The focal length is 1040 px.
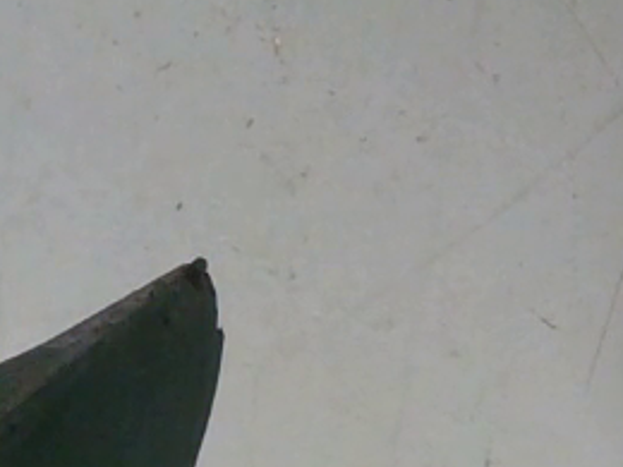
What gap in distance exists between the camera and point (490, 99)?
0.333 m

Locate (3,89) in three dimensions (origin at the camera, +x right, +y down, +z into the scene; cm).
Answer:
(-10.6, -5.2, 39.4)

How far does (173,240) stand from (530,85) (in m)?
0.143

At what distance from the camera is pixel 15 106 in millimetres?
394

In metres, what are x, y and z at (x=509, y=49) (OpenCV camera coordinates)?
(0.064, -0.059, 0.326)

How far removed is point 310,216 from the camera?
36.8cm

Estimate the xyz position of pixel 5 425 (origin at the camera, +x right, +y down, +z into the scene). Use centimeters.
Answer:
(-2.6, 1.6, 9.8)

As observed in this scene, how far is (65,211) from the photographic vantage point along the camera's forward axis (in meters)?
0.401

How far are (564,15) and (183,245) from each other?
16.0 centimetres

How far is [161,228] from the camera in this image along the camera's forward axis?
390 millimetres

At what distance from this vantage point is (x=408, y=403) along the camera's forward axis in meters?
0.377

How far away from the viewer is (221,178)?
1.231 ft

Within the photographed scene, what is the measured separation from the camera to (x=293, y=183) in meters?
0.366

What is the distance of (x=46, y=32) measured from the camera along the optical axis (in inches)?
15.01

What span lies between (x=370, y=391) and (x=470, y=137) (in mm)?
103
